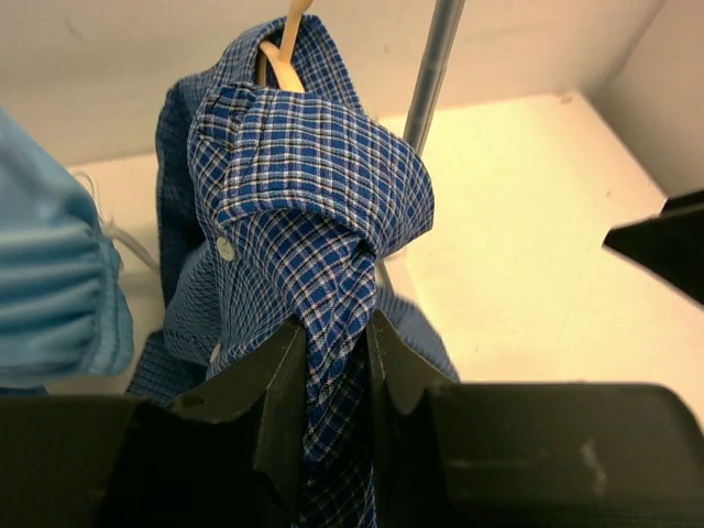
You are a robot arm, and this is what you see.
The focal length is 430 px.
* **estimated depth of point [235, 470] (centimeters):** 5.7
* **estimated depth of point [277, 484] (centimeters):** 8.2
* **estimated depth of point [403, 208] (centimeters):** 14.2
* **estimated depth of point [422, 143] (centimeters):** 40.6
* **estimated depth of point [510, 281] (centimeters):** 60.9
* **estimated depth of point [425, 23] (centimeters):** 61.3
